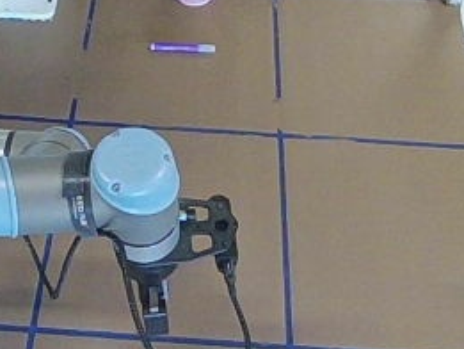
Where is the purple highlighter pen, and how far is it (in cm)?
(157, 45), 136.0 cm
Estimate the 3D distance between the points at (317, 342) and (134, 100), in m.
0.56
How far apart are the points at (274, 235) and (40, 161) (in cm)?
61.3
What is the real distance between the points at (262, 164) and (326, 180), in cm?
11.7
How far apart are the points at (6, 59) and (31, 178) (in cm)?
80.2
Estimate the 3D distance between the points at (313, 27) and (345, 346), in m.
0.69
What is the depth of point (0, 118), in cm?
125.7
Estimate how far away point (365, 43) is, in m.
1.38
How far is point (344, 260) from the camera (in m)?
1.09
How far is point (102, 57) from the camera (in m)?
1.35
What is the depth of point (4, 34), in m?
1.39
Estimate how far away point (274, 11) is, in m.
1.43
